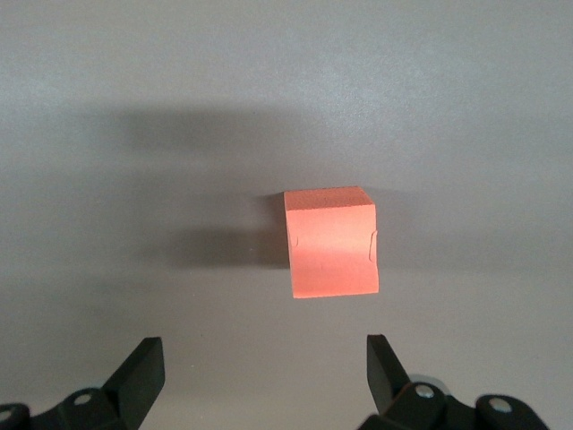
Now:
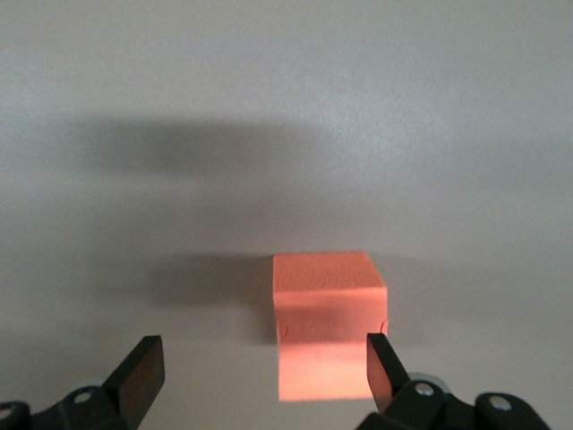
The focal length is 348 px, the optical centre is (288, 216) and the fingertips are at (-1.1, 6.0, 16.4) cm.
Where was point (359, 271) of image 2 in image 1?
[354, 197]
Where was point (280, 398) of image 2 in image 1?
[295, 296]
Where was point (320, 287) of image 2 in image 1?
[323, 206]
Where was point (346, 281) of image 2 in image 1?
[343, 203]
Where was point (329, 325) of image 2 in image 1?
[332, 236]
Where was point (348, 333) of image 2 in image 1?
[347, 242]
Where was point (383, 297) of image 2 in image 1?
[372, 212]
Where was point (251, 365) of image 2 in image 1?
[268, 285]
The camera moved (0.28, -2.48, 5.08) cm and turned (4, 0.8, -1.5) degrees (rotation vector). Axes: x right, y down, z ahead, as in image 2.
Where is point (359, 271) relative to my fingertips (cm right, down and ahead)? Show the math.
Match in image 1: (354, 197)
Lens distortion: small
Corrected for the turn = (354, 197) rotated by (-4, -0.8, 1.5) degrees = (349, 223)
Parallax in y = 223 - 271 = -48 px
Pixels from centre = 223 - 216 = 7 px
Depth = (focal length · move down - pixels from centre · move ahead) / parallax = (348 · (-2.48) - 7 · 5.08) / (-48) = (-863.04 - 35.56) / (-48) = -898.6 / (-48) = 18.7 cm
Right of the camera = (x - centre x) · depth / focal length = (359 - 288) · 18.7 / 348 = 3.8 cm
Down from the camera = (y - centre y) · depth / focal length = (271 - 216) · 18.7 / 348 = 3.0 cm
Offset = (right, down, depth) - fingertips = (3.8, 3.0, 18.7) - (-1.1, 6.0, 16.4) = (4.9, -3.0, 2.3) cm
Would closing now pinch that exact spot? no
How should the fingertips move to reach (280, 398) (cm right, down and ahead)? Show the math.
Match in image 1: (295, 296)
Lens distortion: small
Corrected for the turn = (295, 296) rotated by (-4, -0.8, 1.5) degrees = (288, 322)
Parallax in y = 322 - 398 = -76 px
Pixels from centre = 322 - 216 = 106 px
Depth = (focal length · move down - pixels from centre · move ahead) / parallax = (348 · (-2.48) - 106 · 5.08) / (-76) = (-863.04 - 538.48) / (-76) = -1401.52 / (-76) = 18.4 cm
Right of the camera = (x - centre x) · depth / focal length = (280 - 288) · 18.4 / 348 = -0.4 cm
Down from the camera = (y - centre y) · depth / focal length = (398 - 216) · 18.4 / 348 = 9.6 cm
Offset = (right, down, depth) - fingertips = (-0.4, 9.6, 18.4) - (-1.1, 6.0, 16.4) = (0.7, 3.6, 2.0) cm
Would closing now pinch that exact spot? no
